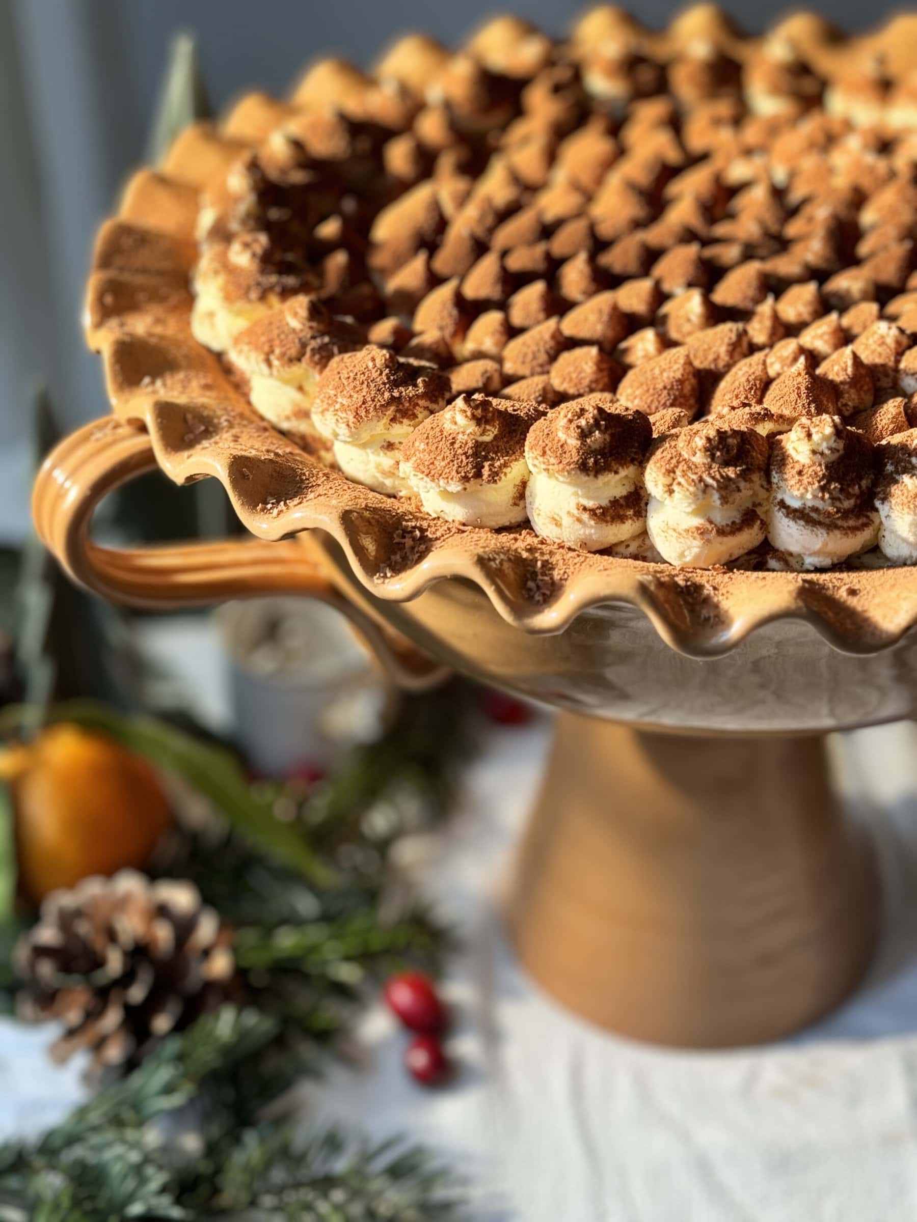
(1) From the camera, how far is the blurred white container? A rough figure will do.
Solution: Approx. 701 mm
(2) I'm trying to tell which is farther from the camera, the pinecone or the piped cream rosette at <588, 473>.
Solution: The pinecone
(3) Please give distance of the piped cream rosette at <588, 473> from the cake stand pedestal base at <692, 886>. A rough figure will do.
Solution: Approx. 169 mm
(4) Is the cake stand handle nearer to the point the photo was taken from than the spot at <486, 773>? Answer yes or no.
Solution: Yes
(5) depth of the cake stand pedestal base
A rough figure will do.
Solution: Approx. 596 mm
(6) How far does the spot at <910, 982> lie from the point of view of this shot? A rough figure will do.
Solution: Approx. 627 mm
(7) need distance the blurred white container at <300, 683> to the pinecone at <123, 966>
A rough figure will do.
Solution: Approx. 129 mm
